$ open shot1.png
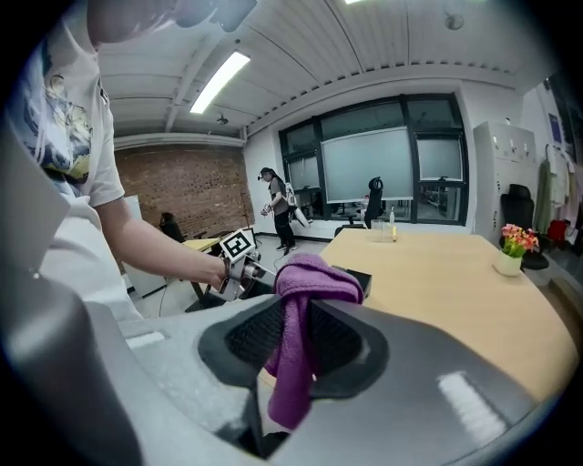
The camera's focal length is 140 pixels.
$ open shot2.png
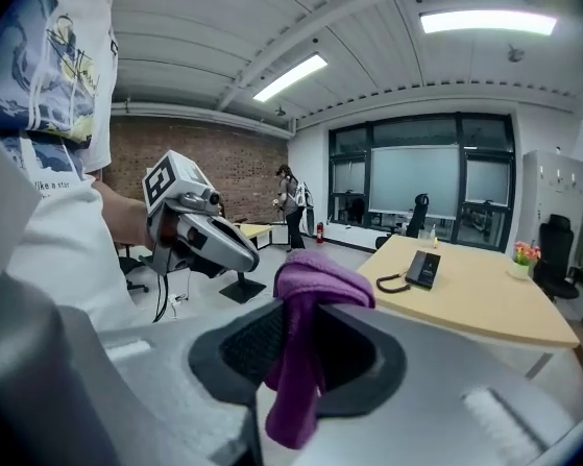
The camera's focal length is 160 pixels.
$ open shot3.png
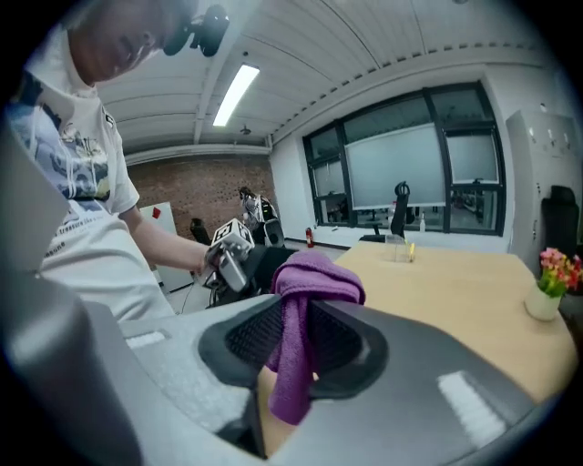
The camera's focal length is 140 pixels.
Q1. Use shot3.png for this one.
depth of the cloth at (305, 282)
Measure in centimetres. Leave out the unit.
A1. 10

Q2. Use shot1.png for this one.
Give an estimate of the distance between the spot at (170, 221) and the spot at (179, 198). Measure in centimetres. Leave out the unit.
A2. 96

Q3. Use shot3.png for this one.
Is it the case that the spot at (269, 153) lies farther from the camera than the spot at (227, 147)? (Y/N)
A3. Y

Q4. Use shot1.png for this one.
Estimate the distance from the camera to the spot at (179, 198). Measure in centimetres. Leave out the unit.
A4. 209

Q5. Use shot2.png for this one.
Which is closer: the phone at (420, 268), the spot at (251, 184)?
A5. phone at (420, 268)

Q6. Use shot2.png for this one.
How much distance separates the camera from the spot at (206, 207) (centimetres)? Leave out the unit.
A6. 20

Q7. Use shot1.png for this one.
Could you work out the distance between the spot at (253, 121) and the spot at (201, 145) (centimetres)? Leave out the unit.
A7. 123

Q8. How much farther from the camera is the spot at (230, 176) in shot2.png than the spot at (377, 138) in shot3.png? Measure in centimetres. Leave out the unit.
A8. 101

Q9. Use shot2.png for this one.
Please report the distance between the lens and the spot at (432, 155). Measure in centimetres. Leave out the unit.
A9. 183

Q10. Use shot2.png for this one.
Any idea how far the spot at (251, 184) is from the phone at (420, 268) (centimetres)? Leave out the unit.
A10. 315

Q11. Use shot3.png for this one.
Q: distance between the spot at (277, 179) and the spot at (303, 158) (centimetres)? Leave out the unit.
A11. 89

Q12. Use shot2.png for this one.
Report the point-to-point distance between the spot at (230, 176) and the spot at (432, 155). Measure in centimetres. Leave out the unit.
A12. 354

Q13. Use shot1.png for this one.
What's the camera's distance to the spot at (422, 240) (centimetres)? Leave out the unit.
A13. 60

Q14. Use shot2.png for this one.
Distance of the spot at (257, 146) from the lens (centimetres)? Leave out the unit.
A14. 303

